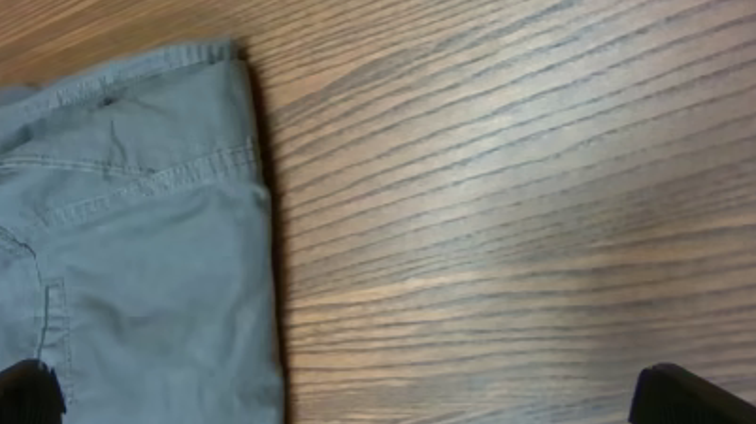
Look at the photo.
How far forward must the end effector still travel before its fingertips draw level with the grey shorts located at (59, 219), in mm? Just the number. 253
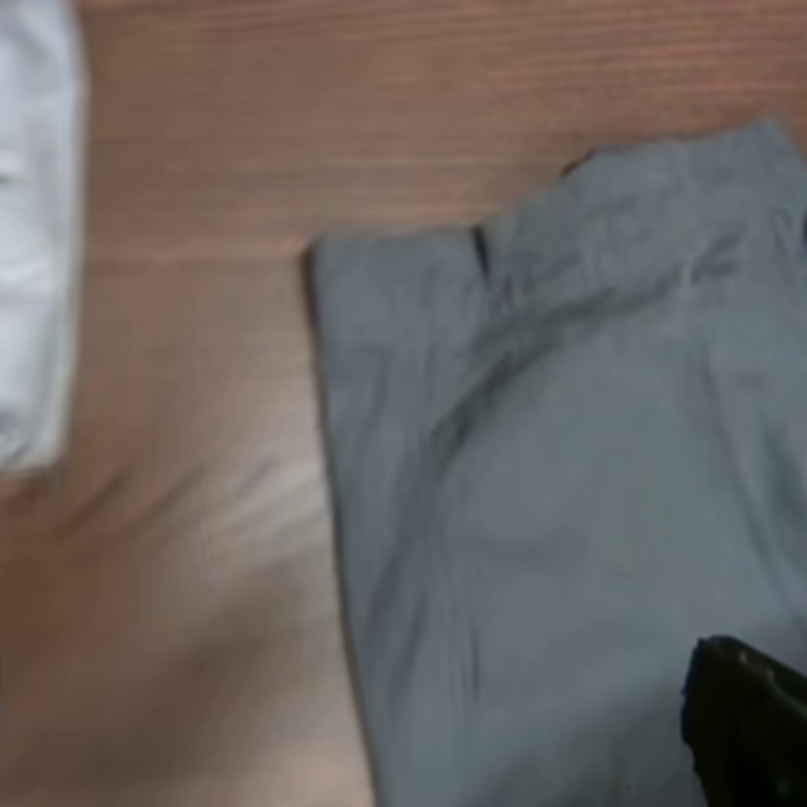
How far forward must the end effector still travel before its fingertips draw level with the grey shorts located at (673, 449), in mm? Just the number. 226
